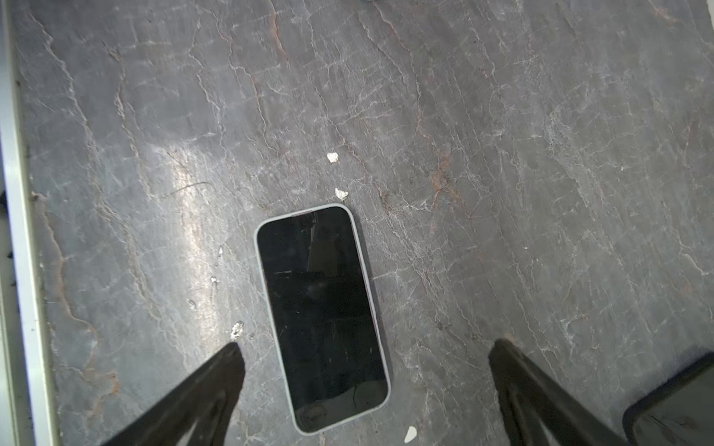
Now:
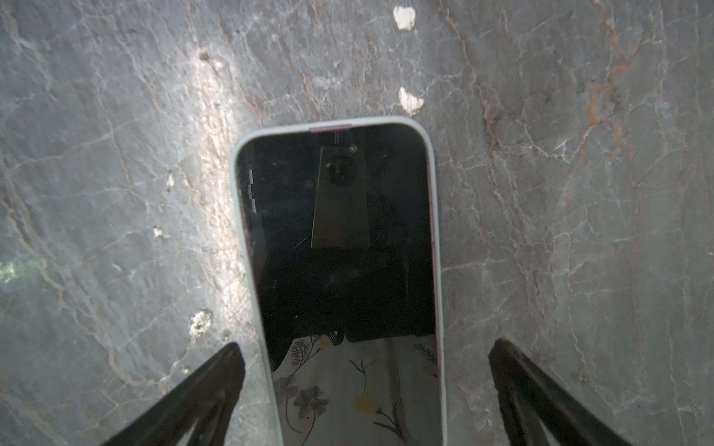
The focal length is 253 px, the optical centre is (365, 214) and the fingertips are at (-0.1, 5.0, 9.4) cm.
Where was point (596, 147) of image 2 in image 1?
[442, 201]
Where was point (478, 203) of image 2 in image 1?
[386, 239]
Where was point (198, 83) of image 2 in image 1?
[235, 201]
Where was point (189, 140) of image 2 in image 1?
[230, 228]
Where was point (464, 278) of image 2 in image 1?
[386, 282]
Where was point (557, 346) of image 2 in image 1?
[451, 317]
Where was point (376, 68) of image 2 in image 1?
[322, 181]
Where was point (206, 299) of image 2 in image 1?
[240, 315]
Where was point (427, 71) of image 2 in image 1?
[347, 179]
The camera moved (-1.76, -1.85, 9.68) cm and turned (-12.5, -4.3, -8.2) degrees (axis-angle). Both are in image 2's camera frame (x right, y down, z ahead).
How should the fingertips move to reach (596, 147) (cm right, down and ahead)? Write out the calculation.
Same point in image 1: (442, 201)
Lens distortion: small
Corrected for the turn = (442, 201) rotated by (12.5, 4.3, 8.2) degrees = (471, 157)
Disparity in x = 471 - 596 = -125 px
Pixels from centre = 471 - 365 = 106 px
Depth = (focal length * move right - pixels from centre * move ahead) / disparity = (253 * (-1.76) - 106 * 9.68) / (-125) = (-445.28 - 1026.08) / (-125) = -1471.36 / (-125) = 11.8 cm
Right of the camera: about 10.8 cm
Down from the camera: about -2.9 cm
From the fingertips = (right, down, depth) - fingertips = (10.8, -2.9, 11.8) - (-0.1, 5.0, 9.4) = (10.9, -7.9, 2.4) cm
If I closed now, would that point be between the fingertips? no
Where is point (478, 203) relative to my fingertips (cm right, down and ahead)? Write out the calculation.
Same point in image 1: (386, 239)
Lens distortion: small
Corrected for the turn = (386, 239) rotated by (12.5, 4.3, 8.2) degrees = (405, 188)
Disparity in x = 405 - 478 = -73 px
Pixels from centre = 405 - 365 = 40 px
Depth = (focal length * move right - pixels from centre * move ahead) / disparity = (253 * (-1.76) - 40 * 9.68) / (-73) = (-445.28 - 387.2) / (-73) = -832.48 / (-73) = 11.4 cm
Right of the camera = (x - centre x) * depth / focal length = (478 - 365) * 11.4 / 253 = 5.1 cm
Down from the camera = (y - centre y) * depth / focal length = (203 - 214) * 11.4 / 253 = -0.5 cm
From the fingertips = (right, down, depth) - fingertips = (5.1, -0.5, 11.4) - (-0.1, 5.0, 9.4) = (5.2, -5.5, 2.0) cm
If I closed now, would that point be between the fingertips? no
